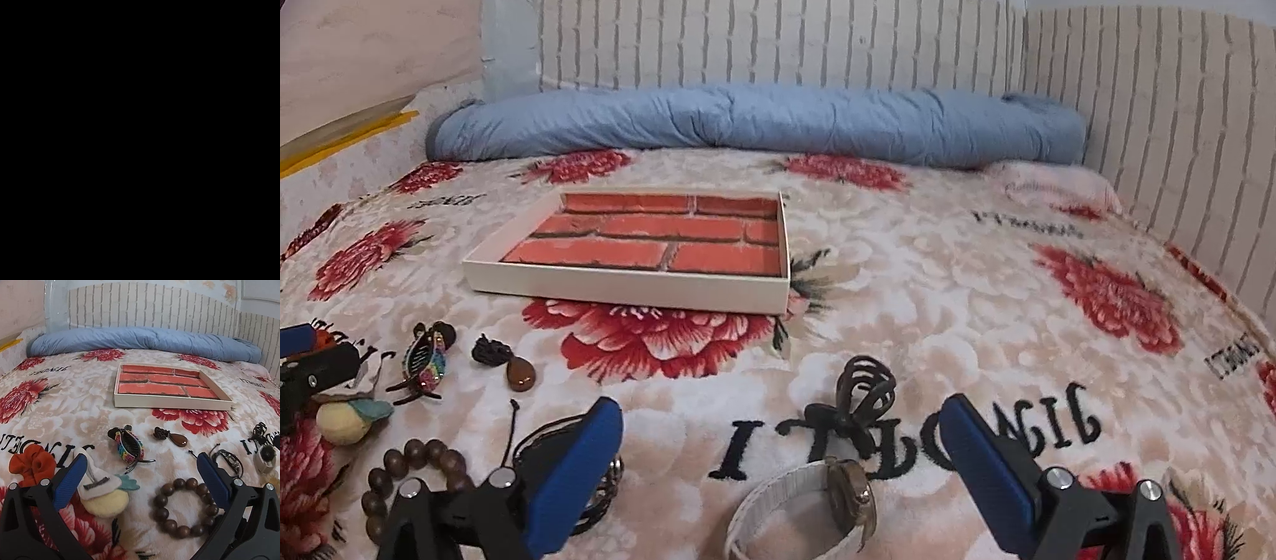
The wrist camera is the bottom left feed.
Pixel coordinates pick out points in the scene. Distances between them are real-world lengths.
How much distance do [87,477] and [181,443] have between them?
0.571 feet

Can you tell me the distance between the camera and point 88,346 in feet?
2.411

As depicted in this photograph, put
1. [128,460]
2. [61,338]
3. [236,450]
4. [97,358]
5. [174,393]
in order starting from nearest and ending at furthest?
[128,460], [236,450], [174,393], [97,358], [61,338]

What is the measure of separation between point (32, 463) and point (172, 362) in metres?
0.677

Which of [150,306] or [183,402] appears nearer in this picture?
[183,402]

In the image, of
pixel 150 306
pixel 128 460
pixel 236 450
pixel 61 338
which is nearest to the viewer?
pixel 128 460

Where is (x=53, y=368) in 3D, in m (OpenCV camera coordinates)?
(-0.427, -0.250, 0.517)

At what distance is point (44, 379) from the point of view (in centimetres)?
41.3

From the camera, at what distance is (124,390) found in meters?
0.366

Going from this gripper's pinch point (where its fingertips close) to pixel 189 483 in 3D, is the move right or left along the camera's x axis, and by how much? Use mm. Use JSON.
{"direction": "right", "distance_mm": 70}

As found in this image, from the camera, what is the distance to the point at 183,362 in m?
0.628

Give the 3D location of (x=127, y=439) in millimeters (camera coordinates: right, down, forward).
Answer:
(-21, 32, 216)

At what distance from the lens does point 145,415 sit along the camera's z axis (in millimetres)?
297

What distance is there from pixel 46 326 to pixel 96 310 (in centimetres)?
52.9

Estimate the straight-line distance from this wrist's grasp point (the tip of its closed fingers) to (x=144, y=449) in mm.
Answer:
100

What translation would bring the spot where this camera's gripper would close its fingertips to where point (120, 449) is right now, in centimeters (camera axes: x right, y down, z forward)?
(-3.2, 1.5, 7.4)

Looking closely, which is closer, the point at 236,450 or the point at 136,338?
the point at 236,450

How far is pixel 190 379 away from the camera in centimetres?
48.0

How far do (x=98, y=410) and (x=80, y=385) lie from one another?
15.8 centimetres

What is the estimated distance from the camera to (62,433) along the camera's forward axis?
23.5 cm

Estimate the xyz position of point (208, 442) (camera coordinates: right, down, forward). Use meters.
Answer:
(0.142, 0.047, 0.247)

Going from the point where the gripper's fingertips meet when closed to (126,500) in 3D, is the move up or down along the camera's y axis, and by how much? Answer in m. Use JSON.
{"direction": "down", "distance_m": 0.064}

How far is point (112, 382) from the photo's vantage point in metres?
0.396

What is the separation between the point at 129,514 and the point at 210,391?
437 mm

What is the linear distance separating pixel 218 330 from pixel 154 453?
1.556 metres

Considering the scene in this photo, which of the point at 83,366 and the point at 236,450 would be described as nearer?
the point at 236,450

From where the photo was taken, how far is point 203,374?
0.470 metres
